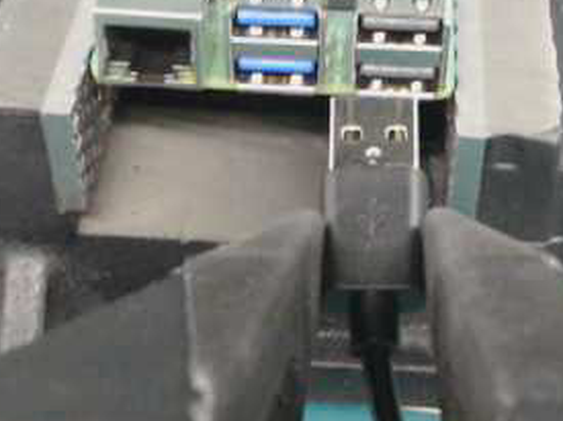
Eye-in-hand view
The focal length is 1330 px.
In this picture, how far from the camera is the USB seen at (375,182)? 167 millimeters
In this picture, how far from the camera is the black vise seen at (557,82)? 205 millimeters
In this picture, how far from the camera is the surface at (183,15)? 194 millimeters
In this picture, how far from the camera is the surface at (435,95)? 201 millimeters
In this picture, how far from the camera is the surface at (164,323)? 105 millimeters
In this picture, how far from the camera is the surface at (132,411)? 85 millimeters
